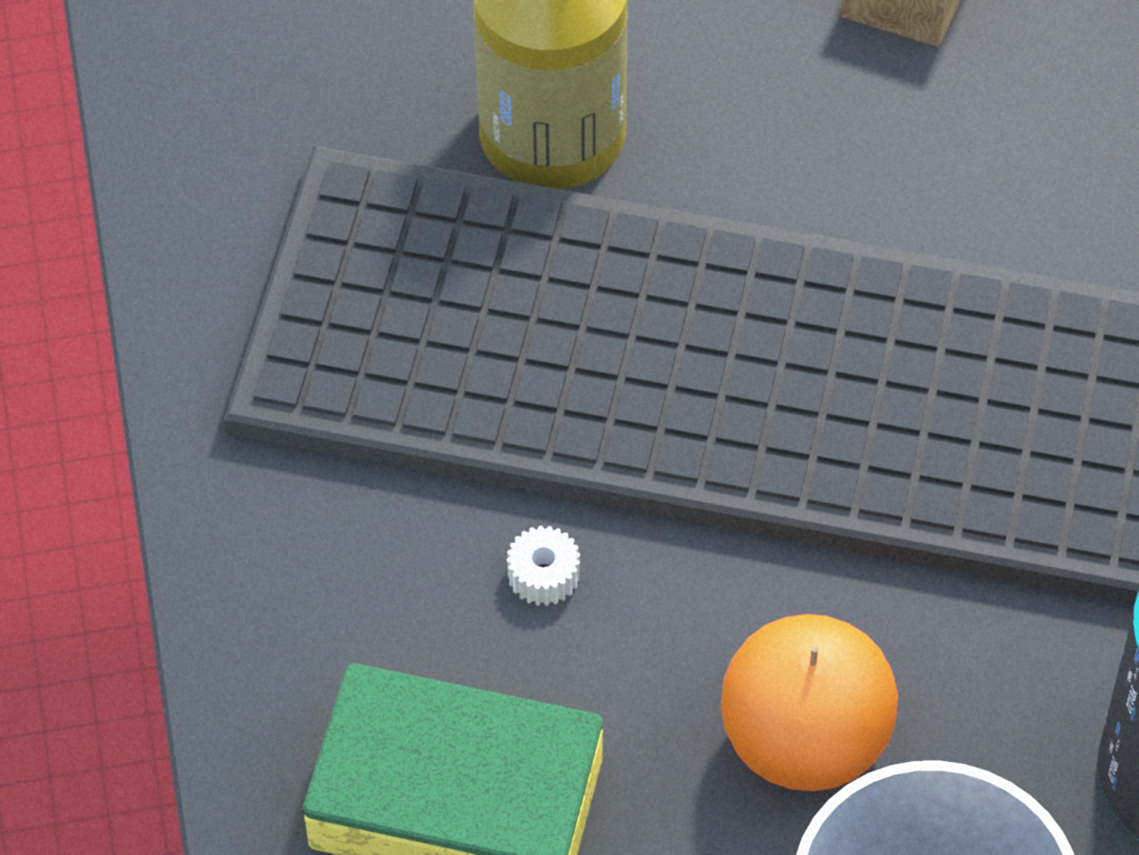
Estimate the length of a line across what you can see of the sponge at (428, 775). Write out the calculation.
Physical size ≈ 9.5 cm
Edges: (319, 753), (587, 809)
Apparent size = √((587 − 319)² + (809 − 753)²) = 274 px
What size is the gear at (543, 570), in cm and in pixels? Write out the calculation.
Physical size ≈ 2.7 cm
Edges: (543, 528), (543, 601)
Apparent size = 601 − 528 = 73 px
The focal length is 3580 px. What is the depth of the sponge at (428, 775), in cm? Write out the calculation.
Distance from the camera = focal length × physical size / apparent size = 3580 × 9.5 / 274 = 124.1 cm
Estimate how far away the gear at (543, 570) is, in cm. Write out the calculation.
Distance from the camera = focal length × physical size / apparent size = 3580 × 2.7 / 73 = 132.4 cm
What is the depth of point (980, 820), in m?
1.16
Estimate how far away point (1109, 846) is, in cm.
124.7
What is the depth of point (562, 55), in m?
1.33
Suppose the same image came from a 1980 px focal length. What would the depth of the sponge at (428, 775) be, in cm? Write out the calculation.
Distance from the camera = focal length × physical size / apparent size = 1980 × 9.5 / 274 = 68.6 cm
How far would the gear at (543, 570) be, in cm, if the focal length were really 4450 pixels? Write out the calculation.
Distance from the camera = focal length × physical size / apparent size = 4450 × 2.7 / 73 = 164.6 cm
